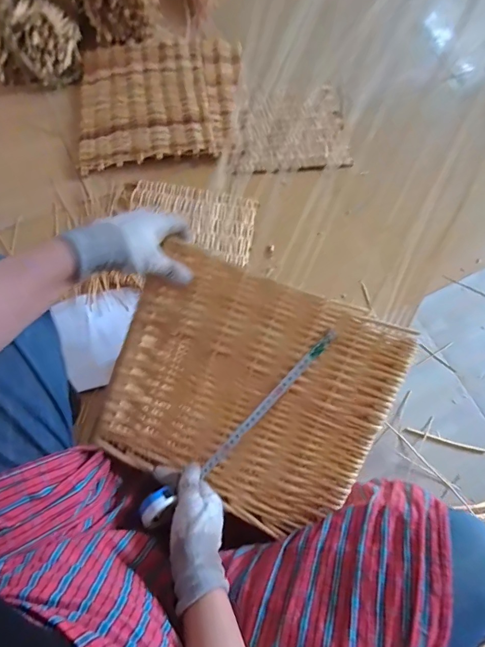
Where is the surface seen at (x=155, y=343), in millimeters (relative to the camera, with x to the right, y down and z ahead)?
(-119, 27, 545)

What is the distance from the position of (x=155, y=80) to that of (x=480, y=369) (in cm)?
113.5

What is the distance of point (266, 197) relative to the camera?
1.07m

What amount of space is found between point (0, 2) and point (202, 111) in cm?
56.8

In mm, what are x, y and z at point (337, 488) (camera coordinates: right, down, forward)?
(120, 208, 500)

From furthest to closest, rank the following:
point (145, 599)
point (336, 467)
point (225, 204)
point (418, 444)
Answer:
point (225, 204), point (418, 444), point (336, 467), point (145, 599)

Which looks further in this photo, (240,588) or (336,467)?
(336,467)

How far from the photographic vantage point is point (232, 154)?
1.06 metres

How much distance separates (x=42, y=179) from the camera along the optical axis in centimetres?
102.1

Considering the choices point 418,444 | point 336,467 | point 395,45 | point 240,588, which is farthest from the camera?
point 395,45

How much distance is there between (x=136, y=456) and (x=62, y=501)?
0.12 m

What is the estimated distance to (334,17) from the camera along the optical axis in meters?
1.48

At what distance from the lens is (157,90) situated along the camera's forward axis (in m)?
1.11

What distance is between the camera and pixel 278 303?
0.51 m

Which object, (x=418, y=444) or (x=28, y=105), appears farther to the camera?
(x=28, y=105)

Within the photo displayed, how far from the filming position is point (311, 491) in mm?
507

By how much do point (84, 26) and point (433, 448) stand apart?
1.41 m

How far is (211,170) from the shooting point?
3.492 feet

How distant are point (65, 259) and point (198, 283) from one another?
0.17 metres

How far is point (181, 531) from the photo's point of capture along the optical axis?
0.43 m

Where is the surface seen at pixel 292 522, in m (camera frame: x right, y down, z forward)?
(0.064, 0.254, 0.504)

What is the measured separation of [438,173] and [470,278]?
11.24 inches

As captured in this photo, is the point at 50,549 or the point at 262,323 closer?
the point at 50,549
